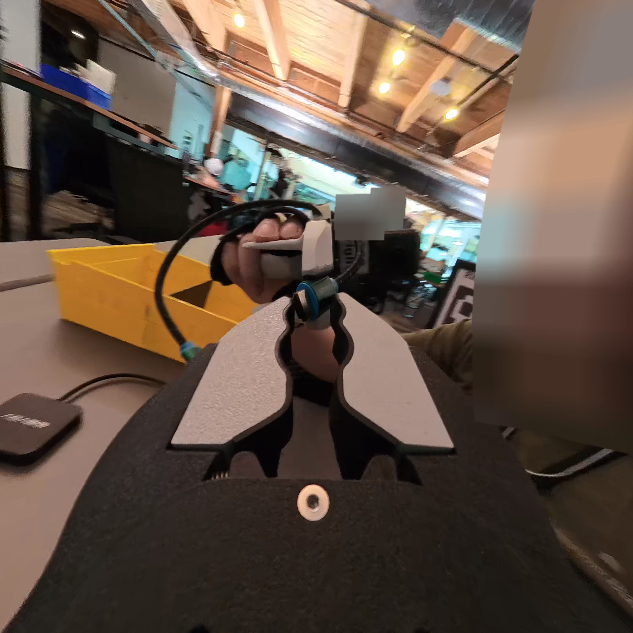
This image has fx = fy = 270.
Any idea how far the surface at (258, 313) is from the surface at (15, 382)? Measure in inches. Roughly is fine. distance from the surface at (258, 313) to the surface at (15, 382) is roughly 14 inches
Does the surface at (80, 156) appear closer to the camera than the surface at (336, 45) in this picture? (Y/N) Y
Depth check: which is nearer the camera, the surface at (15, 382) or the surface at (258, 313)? In the comparison between the surface at (15, 382) and the surface at (258, 313), the closer to the camera is the surface at (258, 313).
